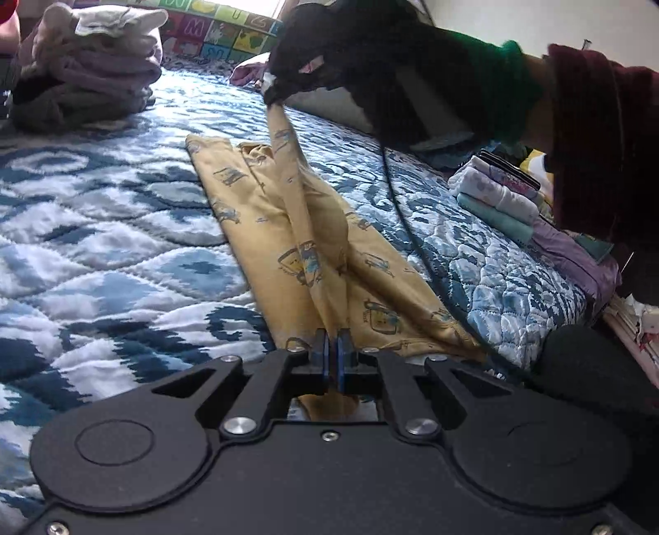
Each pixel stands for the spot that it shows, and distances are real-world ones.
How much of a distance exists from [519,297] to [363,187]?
26.7 centimetres

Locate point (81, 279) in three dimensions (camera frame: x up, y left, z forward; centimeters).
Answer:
(-0.7, 12.7, 11.8)

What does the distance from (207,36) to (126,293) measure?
1.785 meters

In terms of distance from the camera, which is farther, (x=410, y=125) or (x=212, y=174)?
(x=212, y=174)

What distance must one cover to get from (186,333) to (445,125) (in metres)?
0.171

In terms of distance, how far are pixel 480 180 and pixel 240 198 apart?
554 millimetres

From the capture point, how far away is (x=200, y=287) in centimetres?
15.5

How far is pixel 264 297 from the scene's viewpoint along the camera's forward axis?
0.168m

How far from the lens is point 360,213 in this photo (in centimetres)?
34.2

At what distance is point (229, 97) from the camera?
0.731m

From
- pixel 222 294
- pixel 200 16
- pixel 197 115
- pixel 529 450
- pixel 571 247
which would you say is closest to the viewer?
pixel 529 450

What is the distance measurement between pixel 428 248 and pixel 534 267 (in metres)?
0.340

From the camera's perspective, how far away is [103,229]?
5.93 inches

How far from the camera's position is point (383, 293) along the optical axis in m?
0.219

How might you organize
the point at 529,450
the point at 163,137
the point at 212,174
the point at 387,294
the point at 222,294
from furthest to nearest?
the point at 163,137 → the point at 212,174 → the point at 387,294 → the point at 222,294 → the point at 529,450

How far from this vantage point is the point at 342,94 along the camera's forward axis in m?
0.911

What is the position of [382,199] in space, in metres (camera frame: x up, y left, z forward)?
(0.093, -0.072, 0.421)

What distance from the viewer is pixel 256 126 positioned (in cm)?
50.4

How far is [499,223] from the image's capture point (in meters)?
0.603

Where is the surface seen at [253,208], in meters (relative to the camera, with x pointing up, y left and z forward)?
(0.046, 0.063, 0.242)

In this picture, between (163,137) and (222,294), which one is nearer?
(222,294)

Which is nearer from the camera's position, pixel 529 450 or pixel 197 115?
pixel 529 450

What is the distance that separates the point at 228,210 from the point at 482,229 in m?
0.489
